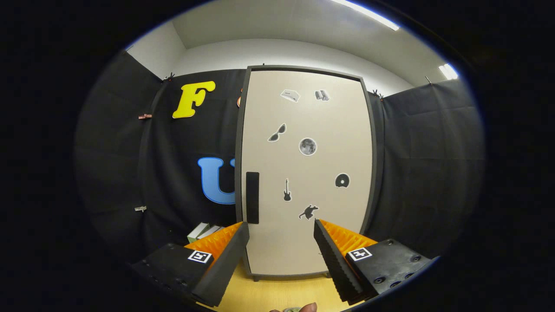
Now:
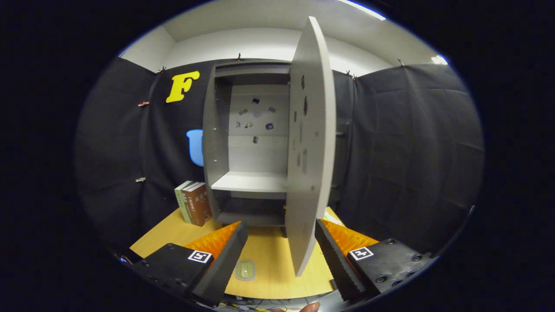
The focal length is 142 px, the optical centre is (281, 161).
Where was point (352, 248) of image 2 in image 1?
on the gripper
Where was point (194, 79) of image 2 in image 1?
[209, 91]
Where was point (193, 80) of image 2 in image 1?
[207, 92]
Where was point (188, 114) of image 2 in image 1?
[201, 136]
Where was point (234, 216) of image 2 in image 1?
hidden
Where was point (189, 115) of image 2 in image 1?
[201, 136]
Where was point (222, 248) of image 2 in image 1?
on the gripper
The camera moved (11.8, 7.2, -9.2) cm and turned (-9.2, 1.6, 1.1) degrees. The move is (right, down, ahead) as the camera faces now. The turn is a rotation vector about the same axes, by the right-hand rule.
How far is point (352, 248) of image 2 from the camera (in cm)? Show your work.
In image 1: it moves with the camera, so can't triangulate
Depth: about 7.5 cm
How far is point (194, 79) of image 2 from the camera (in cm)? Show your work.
In image 1: (209, 91)
Lens distortion: too large to triangulate
Depth: about 70.9 cm
